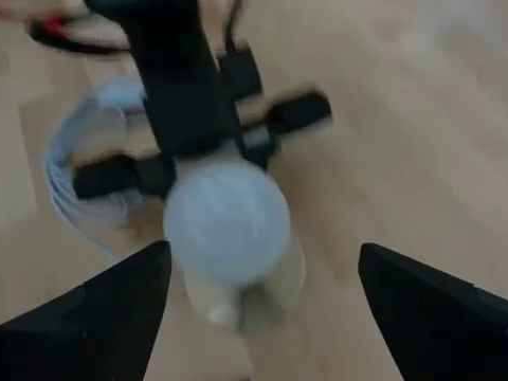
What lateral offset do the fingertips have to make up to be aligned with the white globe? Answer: left: 0.013 m
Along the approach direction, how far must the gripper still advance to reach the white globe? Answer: about 0.047 m
